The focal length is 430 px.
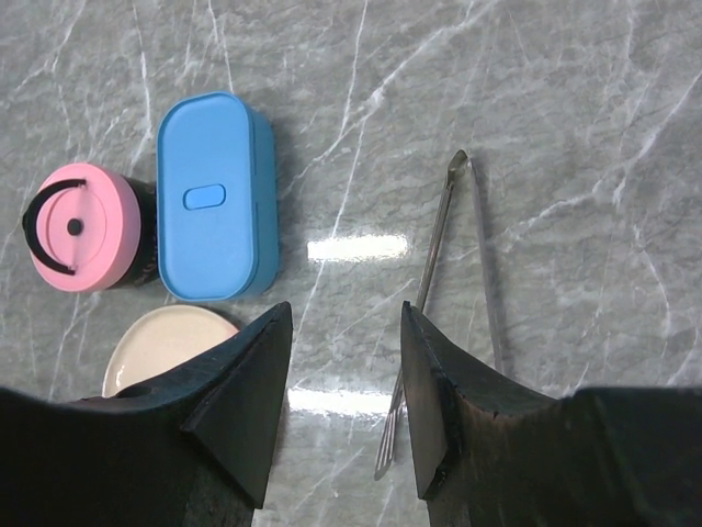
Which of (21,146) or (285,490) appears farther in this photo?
(21,146)

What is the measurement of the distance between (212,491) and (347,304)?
0.318 m

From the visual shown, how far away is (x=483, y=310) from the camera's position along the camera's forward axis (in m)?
0.355

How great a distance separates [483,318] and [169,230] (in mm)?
291

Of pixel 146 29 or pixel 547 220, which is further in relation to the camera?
pixel 146 29

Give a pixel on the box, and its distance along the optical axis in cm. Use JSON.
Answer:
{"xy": [214, 198], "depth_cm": 38.4}

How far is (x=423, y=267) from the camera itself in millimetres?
373

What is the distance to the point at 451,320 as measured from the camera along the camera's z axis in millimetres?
363

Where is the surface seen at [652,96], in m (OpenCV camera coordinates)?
(0.222, -0.125, 0.323)

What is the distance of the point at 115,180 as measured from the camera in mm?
395

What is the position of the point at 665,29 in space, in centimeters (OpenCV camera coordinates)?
(23.1, -17.5, 32.3)

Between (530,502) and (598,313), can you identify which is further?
(598,313)

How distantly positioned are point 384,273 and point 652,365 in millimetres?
215

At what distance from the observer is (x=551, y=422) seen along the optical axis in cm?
4.0

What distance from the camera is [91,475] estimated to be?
4.7 centimetres

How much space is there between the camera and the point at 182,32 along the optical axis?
0.468 metres

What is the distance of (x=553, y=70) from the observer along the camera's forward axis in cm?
34.6

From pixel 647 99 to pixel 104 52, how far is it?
0.563 m
